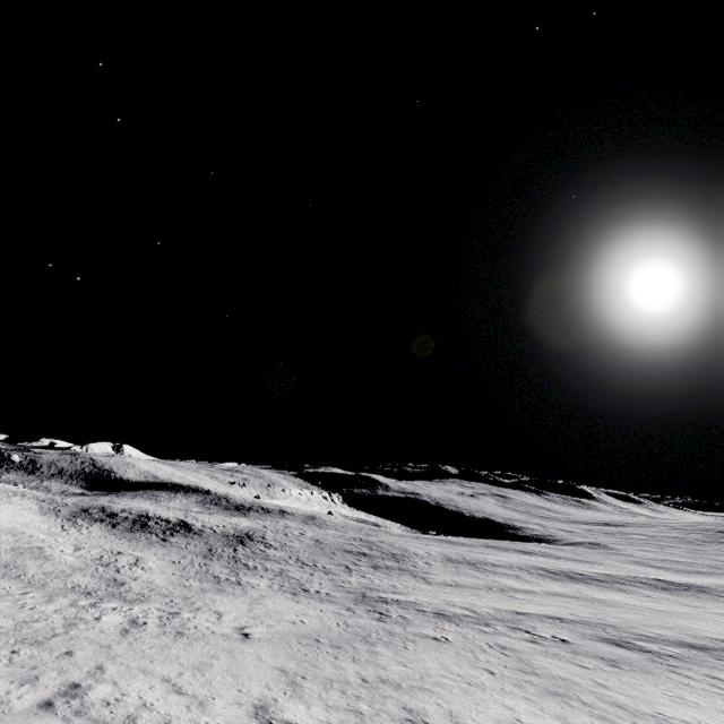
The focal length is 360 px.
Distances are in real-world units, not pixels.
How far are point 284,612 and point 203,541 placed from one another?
28.4 metres

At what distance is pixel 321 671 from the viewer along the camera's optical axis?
11438mm

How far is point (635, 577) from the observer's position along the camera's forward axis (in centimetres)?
4631

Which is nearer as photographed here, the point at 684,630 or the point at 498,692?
the point at 498,692

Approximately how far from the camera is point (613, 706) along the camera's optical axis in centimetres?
1022

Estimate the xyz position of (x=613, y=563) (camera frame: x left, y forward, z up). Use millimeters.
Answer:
(-53452, 76875, -42882)

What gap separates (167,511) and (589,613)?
187ft

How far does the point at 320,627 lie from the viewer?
1689 centimetres

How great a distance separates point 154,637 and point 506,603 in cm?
2317

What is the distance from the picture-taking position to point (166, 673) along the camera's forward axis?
10.4 metres

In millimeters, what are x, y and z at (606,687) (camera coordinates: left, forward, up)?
(-7833, 11578, -10402)

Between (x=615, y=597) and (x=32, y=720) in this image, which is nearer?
(x=32, y=720)

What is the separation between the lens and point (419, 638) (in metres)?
15.8

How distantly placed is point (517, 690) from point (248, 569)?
2798 cm

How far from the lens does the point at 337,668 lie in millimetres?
11812

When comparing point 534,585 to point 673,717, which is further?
point 534,585

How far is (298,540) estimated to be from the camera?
161 feet

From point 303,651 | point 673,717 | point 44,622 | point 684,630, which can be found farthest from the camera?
point 684,630

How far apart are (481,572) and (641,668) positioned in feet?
101

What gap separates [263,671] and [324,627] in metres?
6.66

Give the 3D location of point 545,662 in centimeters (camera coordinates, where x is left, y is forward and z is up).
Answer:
(-691, 1361, -1129)

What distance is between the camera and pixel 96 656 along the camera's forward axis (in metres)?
11.2

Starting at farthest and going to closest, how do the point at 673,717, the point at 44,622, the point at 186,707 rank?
the point at 44,622 → the point at 673,717 → the point at 186,707
